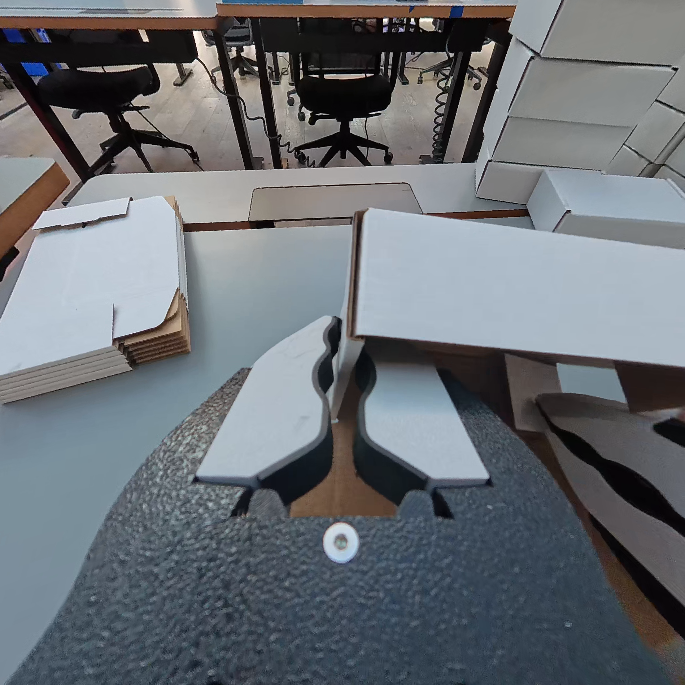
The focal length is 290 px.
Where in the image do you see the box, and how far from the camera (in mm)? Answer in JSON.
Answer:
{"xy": [522, 289], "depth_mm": 87}

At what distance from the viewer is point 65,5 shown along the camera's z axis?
1203 millimetres

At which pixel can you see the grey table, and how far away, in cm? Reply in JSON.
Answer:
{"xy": [259, 282], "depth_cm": 34.2}

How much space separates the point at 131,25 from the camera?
1.093 m

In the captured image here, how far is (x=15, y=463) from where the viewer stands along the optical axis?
221 millimetres

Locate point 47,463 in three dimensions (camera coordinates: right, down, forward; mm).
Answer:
(-225, 92, 222)

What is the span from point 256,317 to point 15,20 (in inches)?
69.96

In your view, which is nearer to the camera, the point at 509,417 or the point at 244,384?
the point at 244,384

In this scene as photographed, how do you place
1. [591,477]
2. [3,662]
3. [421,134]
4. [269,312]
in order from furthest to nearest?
[421,134]
[269,312]
[3,662]
[591,477]

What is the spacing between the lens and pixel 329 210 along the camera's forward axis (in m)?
0.434

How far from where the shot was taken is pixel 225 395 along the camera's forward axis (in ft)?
0.274

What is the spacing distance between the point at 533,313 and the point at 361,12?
1.603m

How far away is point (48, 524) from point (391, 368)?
268mm

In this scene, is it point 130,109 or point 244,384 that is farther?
point 130,109

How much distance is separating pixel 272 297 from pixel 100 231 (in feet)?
0.711

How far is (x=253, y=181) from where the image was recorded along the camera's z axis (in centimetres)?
48.4

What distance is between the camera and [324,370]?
0.100 m

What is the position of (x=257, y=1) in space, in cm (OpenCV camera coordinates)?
(-31.5, -126.1, 107.7)

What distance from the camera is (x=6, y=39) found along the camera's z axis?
1231 mm
